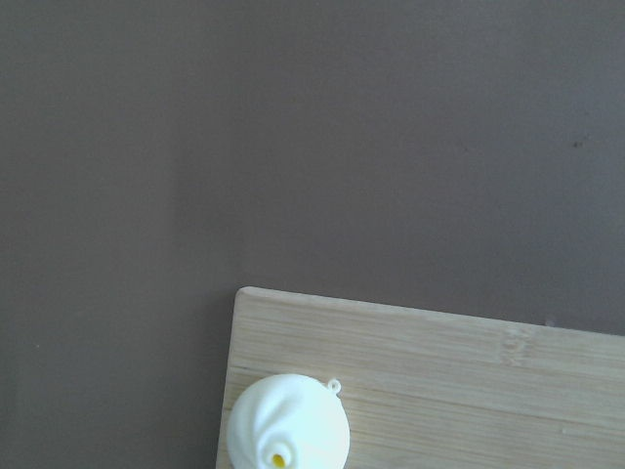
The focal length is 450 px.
| the point at column 134, row 285 depth value | 26.9 cm |
| the bun at column 291, row 425 depth estimate | 20.4 cm |
| the point at column 497, row 284 distance from viewpoint | 24.0 cm |
| viewer distance to the point at column 20, row 385 | 27.9 cm |
| Euclidean distance the point at column 20, row 385 to the bun at column 291, row 425 | 18.8 cm |
